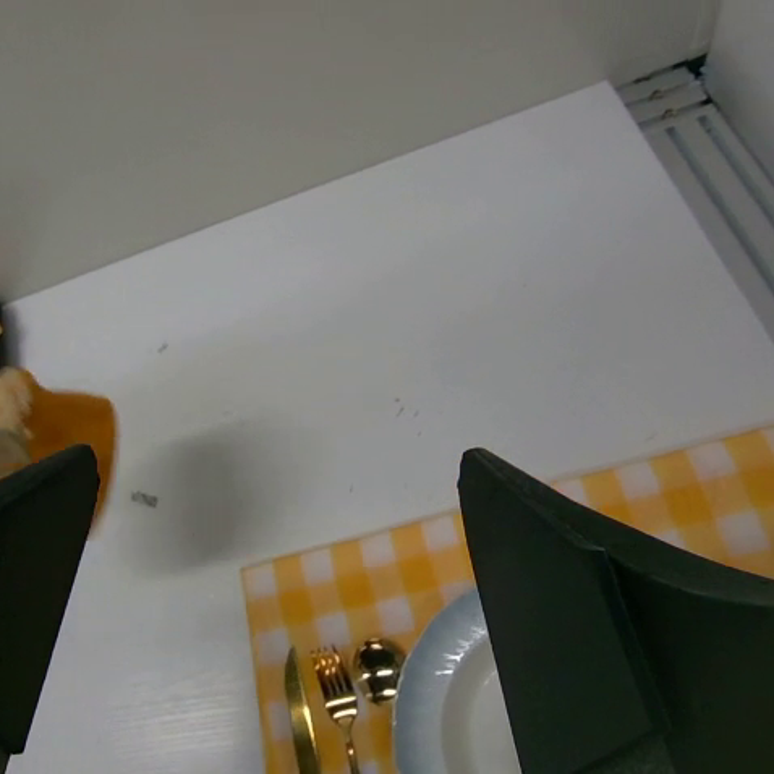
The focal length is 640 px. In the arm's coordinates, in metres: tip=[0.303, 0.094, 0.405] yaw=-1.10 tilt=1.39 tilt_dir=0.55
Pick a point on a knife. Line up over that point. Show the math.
Knife: pixel (305, 742)
Where the gripper would land: (483, 643)
Gap right in the image ≈ -0.136 m
Gap up in the image ≈ -0.065 m
Image right, in the arm's axes = (cos(yaw), sin(yaw)) = (cos(-1.10), sin(-1.10)) = (0.454, -0.891)
Image up, in the arm's axes = (-sin(yaw), cos(yaw)) = (0.891, 0.454)
Move = gap right · image right + gap up · image up = -0.136 · (0.454, -0.891) + (-0.065) · (0.891, 0.454) = (-0.120, 0.092) m
Target = tip + move = (0.303, 0.094) + (-0.120, 0.092) = (0.183, 0.186) m
Distance to move = √((-0.120)² + 0.092²) = 0.151 m
Lined up already (within 0.02 m)? 0.151 ≥ 0.02, so no
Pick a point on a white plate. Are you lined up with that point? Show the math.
White plate: pixel (452, 729)
Where the gripper would land: (483, 643)
Gap right in the image ≈ -0.025 m
Gap up in the image ≈ -0.056 m
Image right, in the arm's axes = (cos(yaw), sin(yaw)) = (cos(-1.10), sin(-1.10)) = (0.454, -0.891)
Image up, in the arm's axes = (-sin(yaw), cos(yaw)) = (0.891, 0.454)
Move = gap right · image right + gap up · image up = -0.025 · (0.454, -0.891) + (-0.056) · (0.891, 0.454) = (-0.061, -0.003) m
Target = tip + move = (0.303, 0.094) + (-0.061, -0.003) = (0.242, 0.091) m
Distance to move = √((-0.061)² + (-0.003)²) = 0.061 m
Lined up (within 0.02 m)? 0.061 ≥ 0.02, so no
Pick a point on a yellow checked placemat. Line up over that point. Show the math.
Yellow checked placemat: pixel (722, 499)
Where the gripper would land: (483, 643)
Gap right in the image ≈ 0.176 m
Gap up in the image ≈ 0.086 m
Image right, in the arm's axes = (cos(yaw), sin(yaw)) = (cos(-1.10), sin(-1.10)) = (0.454, -0.891)
Image up, in the arm's axes = (-sin(yaw), cos(yaw)) = (0.891, 0.454)
Move = gap right · image right + gap up · image up = 0.176 · (0.454, -0.891) + 0.086 · (0.891, 0.454) = (0.157, -0.118) m
Target = tip + move = (0.303, 0.094) + (0.157, -0.118) = (0.460, -0.024) m
Distance to move = √(0.157² + (-0.118)²) = 0.196 m
Lined up already (within 0.02 m)? 0.196 ≥ 0.02, so no
